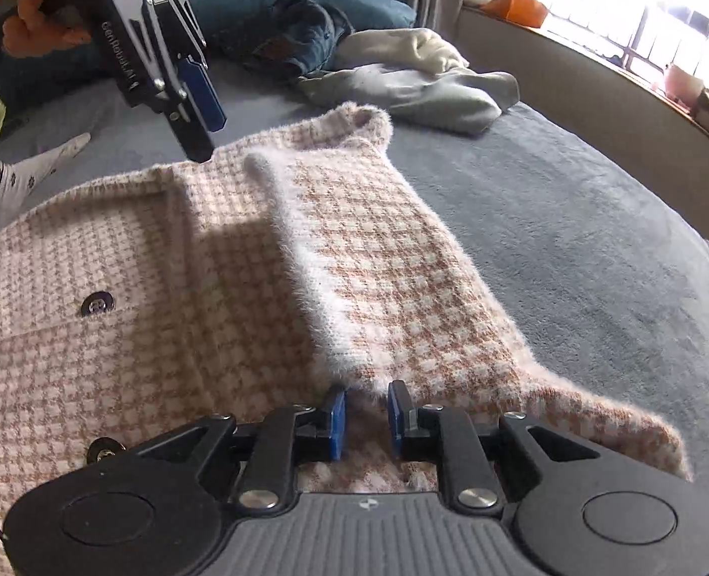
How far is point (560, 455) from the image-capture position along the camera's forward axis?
67mm

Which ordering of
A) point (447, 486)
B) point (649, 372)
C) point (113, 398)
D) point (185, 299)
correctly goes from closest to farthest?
point (447, 486) < point (113, 398) < point (185, 299) < point (649, 372)

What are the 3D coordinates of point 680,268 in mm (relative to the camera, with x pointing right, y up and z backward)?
(422, 31, -350)

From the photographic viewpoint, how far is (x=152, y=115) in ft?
1.463

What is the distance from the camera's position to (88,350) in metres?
0.179

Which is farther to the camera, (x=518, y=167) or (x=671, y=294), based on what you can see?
(x=518, y=167)

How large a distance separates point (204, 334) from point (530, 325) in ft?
0.733

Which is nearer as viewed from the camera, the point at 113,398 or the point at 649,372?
the point at 113,398

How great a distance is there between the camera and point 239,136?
1.328ft

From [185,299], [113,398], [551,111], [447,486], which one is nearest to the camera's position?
[447,486]

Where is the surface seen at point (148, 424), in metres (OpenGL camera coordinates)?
(-0.102, -0.065, -0.155)

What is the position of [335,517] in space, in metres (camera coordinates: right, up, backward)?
(-0.003, -0.037, -0.052)

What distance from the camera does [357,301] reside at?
0.155 meters

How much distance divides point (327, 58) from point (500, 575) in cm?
71.8

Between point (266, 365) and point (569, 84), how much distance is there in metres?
1.442

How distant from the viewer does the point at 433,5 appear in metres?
1.193

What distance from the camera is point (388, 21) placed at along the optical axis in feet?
2.461

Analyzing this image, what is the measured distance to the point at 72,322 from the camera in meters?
0.193

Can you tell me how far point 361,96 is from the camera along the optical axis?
0.464m

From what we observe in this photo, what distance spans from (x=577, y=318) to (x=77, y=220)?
0.438 m

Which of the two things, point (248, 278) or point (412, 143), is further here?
point (412, 143)

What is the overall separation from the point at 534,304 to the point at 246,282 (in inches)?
8.60

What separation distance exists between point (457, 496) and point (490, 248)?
28.8 centimetres
